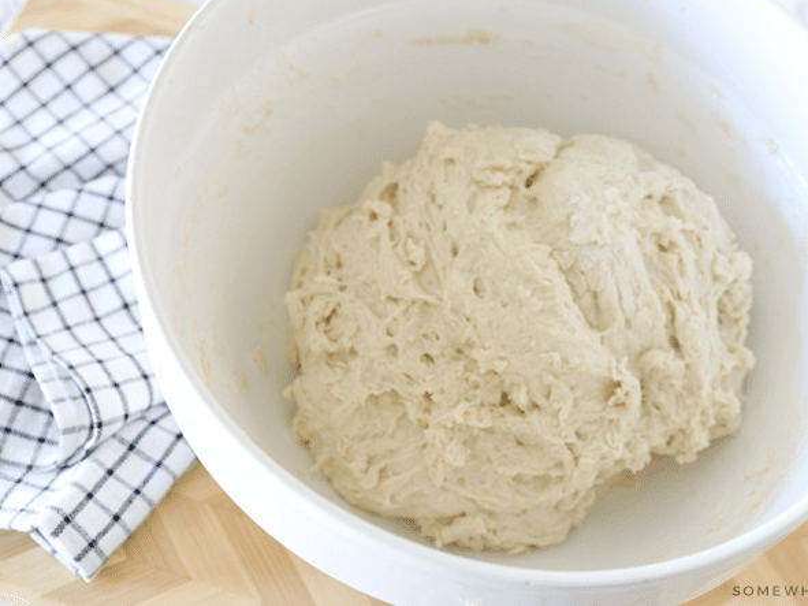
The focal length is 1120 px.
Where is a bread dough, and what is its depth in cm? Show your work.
Location: (516, 331)
Endpoints: (294, 417), (741, 253)
Size in the image = √((741 − 294)² + (417 − 253)²) = 476 px
Physical size ≈ 17.0 cm
Distance from the camera = focal length × physical size ÷ size in the image = 1120 × 17.0 ÷ 476 = 40.0 cm
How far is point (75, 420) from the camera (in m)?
0.423
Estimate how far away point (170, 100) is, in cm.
35.1
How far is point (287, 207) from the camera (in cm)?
43.8
